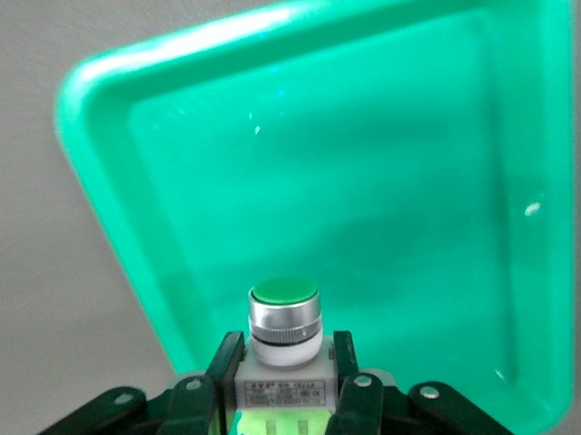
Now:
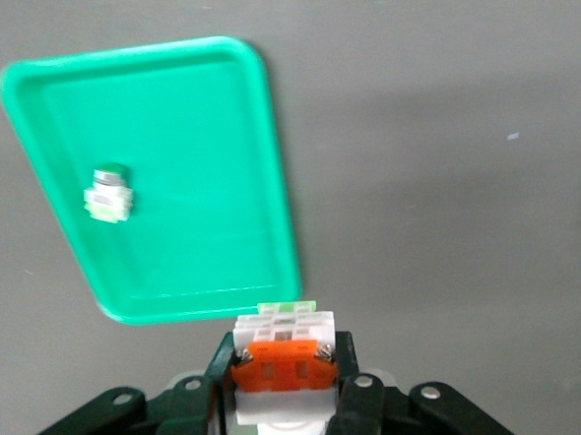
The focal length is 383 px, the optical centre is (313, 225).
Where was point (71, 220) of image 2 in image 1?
[185, 346]
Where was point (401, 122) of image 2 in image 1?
out of view
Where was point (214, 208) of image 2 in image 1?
[423, 282]
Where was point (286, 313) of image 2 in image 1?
moved
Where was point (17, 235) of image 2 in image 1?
[78, 379]
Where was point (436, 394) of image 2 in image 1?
on the gripper
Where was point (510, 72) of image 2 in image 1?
out of view
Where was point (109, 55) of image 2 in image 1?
[271, 20]
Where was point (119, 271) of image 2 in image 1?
hidden
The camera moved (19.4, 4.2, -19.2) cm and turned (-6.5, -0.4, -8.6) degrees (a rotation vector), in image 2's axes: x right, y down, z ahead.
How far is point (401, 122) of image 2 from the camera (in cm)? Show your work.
Match in image 1: out of view, so can't triangulate
Estimated depth ≈ 41.5 cm
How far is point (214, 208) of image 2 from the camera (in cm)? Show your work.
Match in image 1: (423, 282)
Lens distortion: small
Corrected for the turn = (423, 282) rotated by (6.5, 0.4, 8.6) degrees = (418, 254)
Shift in x = 418 − 214 = 204 px
Pixels from centre = 418 − 313 = 105 px
Depth = (focal length × move right − pixels from centre × move ahead) / shift = (383 × 19.4 − 105 × (-19.2)) / 204 = (7430.2 − (-2016)) / 204 = 9446.2 / 204 = 46.3 cm
